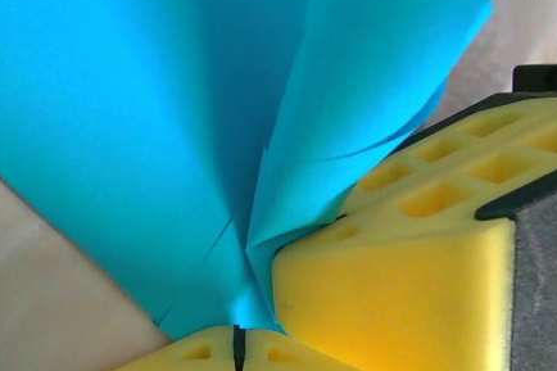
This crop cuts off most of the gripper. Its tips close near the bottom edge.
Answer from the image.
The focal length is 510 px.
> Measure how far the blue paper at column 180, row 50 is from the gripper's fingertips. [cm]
5.6cm
